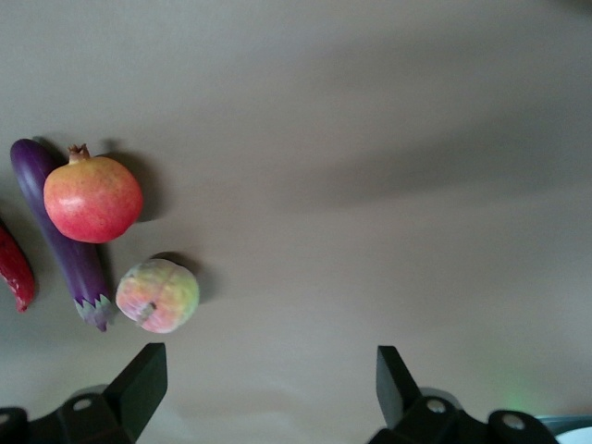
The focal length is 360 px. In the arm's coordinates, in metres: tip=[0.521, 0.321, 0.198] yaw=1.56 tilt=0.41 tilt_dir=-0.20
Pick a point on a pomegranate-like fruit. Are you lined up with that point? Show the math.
Pomegranate-like fruit: at (157, 295)
Going straight down, the gripper lands at: (302, 179)
Offset right in the picture ≈ -0.138 m
Offset up in the picture ≈ -0.100 m
Picture right, in the arm's axes = (cos(yaw), sin(yaw)) = (cos(1.56), sin(1.56)) = (0.011, 1.000)
Picture up, in the arm's axes = (-sin(yaw), cos(yaw)) = (-1.000, 0.011)
Move = offset right × picture right + offset up × picture up = -0.138 × (0.011, 1.000) + (-0.100) × (-1.000, 0.011) = (0.098, -0.139) m
New position = tip + move = (0.521, 0.321) + (0.098, -0.139) = (0.619, 0.182) m
Distance to move = √(0.098² + (-0.139)²) = 0.170 m
Lined up (within 0.02 m)? 0.170 ≥ 0.02, so no
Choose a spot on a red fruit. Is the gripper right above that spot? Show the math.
Red fruit: at (93, 201)
Going straight down, the gripper lands at: (302, 179)
Offset right in the picture ≈ -0.168 m
Offset up in the picture ≈ 0.004 m
Picture right, in the arm's axes = (cos(yaw), sin(yaw)) = (cos(1.56), sin(1.56)) = (0.011, 1.000)
Picture up, in the arm's axes = (-sin(yaw), cos(yaw)) = (-1.000, 0.011)
Move = offset right × picture right + offset up × picture up = -0.168 × (0.011, 1.000) + 0.004 × (-1.000, 0.011) = (-0.006, -0.168) m
New position = tip + move = (0.521, 0.321) + (-0.006, -0.168) = (0.515, 0.153) m
Distance to move = √((-0.006)² + (-0.168)²) = 0.168 m
Lined up (within 0.02 m)? 0.168 ≥ 0.02, so no
